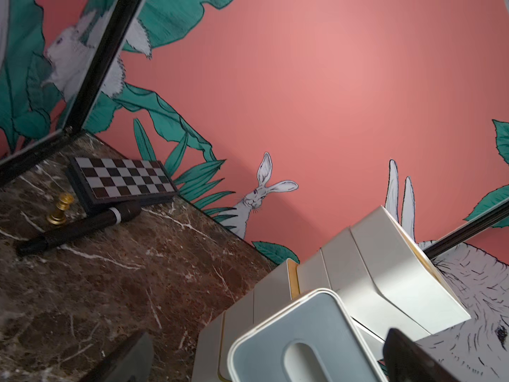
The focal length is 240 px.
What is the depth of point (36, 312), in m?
0.371
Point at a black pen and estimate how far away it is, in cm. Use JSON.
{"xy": [120, 213], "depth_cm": 53.8}
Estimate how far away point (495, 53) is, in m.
0.629
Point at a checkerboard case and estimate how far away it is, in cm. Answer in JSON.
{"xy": [106, 181], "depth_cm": 56.2}
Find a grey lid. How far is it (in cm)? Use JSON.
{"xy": [307, 376], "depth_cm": 22.5}
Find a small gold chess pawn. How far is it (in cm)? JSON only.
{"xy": [56, 217], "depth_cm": 45.6}
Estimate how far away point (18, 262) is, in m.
0.391
